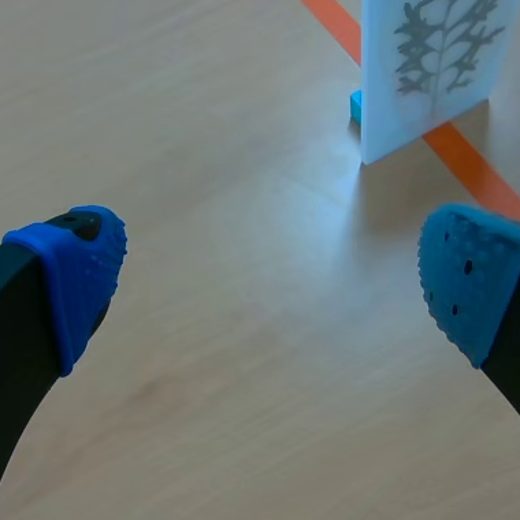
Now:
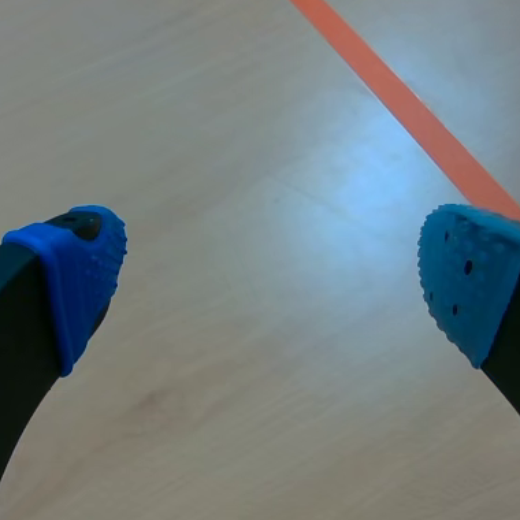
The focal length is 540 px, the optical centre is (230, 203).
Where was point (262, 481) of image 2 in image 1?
[260, 471]
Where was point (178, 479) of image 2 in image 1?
[177, 469]
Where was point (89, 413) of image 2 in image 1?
[89, 404]
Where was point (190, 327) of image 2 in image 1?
[190, 319]
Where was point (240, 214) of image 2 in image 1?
[239, 205]
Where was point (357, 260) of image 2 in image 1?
[357, 252]
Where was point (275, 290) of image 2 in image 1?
[274, 282]
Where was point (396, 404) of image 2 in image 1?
[394, 395]
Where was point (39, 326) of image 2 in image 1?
on the gripper
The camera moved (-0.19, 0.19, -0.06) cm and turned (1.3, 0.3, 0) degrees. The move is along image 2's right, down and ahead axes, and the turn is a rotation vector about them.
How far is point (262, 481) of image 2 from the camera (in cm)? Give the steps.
In image 1: (260, 471)
Lens distortion: small
With the camera's turn undone = (260, 471) rotated by (-1.3, -0.3, 0) degrees = (257, 486)
Shift in x = 257 - 262 = -5 px, too small to triangulate
Estimated depth ≈ 25.6 cm
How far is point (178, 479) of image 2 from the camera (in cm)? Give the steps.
In image 1: (177, 469)
Lens distortion: small
With the camera's turn undone = (177, 469) rotated by (-1.3, -0.3, 0) degrees = (174, 485)
Shift in y = 485 - 479 = 6 px, too small to triangulate
Estimated depth ≈ 26.4 cm
